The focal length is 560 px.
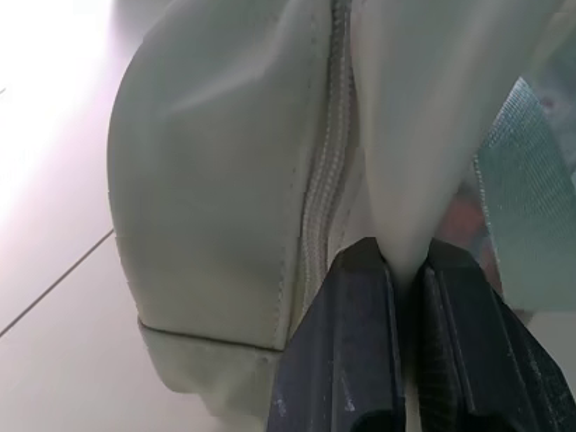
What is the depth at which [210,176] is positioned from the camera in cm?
11.7

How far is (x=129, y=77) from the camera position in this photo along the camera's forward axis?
0.416 ft

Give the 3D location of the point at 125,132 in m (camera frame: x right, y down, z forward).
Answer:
(-0.036, -0.018, 0.126)

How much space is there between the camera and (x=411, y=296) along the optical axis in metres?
0.09

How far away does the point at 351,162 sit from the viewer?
0.10 m

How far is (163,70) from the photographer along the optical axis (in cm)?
12.0

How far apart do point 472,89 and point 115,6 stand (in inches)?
16.39

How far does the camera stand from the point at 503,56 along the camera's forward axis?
8.5cm

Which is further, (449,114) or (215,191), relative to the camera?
(215,191)

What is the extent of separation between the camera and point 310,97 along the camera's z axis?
0.10 metres

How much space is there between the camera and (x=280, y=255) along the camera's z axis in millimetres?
116

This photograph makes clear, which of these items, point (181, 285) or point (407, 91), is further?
point (181, 285)

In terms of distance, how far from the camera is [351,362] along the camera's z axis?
6.4cm

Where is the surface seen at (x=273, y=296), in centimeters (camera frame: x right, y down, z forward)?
(-0.3, 1.8, 12.3)

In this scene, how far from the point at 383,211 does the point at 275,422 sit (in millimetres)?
41

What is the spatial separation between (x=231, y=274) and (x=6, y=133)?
0.28m

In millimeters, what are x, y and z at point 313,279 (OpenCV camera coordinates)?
(5, 13, 115)

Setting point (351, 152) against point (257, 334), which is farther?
point (257, 334)

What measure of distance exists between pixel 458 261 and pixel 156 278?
0.08 m

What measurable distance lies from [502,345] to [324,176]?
0.161ft
